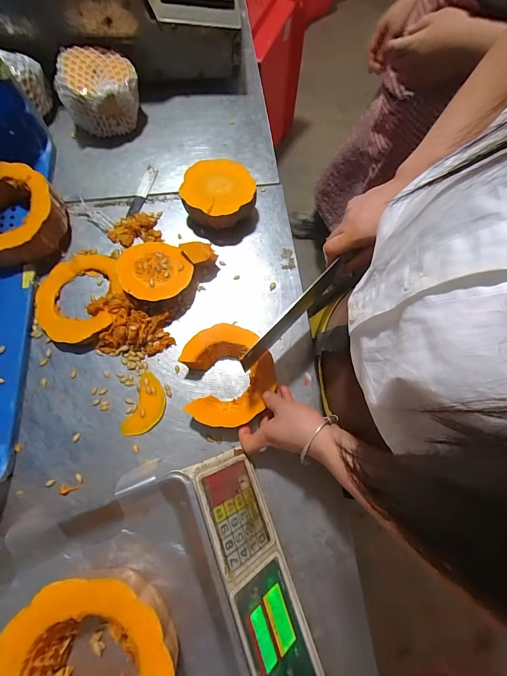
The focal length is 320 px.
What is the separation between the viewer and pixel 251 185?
52.6 centimetres

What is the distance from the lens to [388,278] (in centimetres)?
23.6

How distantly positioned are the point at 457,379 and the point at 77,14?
0.81 metres

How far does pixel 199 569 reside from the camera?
12.79 inches

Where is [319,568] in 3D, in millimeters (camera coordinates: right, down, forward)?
(87, 300, 422)

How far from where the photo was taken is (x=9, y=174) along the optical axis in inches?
20.22

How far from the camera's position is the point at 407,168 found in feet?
1.20

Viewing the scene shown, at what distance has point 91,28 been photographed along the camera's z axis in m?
0.58

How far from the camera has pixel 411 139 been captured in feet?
2.03

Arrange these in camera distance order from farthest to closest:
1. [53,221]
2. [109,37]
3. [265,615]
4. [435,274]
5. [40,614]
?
[109,37] > [53,221] > [265,615] > [40,614] > [435,274]

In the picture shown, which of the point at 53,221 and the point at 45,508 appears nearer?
the point at 45,508

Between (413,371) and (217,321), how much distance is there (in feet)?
1.17

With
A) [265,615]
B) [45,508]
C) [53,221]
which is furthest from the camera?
[53,221]

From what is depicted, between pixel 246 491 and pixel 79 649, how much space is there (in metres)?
0.21

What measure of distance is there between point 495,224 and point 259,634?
17.11 inches

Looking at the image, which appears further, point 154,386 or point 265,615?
point 154,386

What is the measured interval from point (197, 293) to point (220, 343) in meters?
0.10

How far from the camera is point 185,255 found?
50.3cm

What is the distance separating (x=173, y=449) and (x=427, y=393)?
367 millimetres

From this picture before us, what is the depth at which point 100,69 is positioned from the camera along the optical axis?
0.56m

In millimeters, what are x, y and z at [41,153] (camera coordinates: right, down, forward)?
(-379, -330, 579)

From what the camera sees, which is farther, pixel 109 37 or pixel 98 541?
pixel 109 37

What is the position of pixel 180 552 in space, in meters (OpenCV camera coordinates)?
(-0.074, 0.218, 0.330)
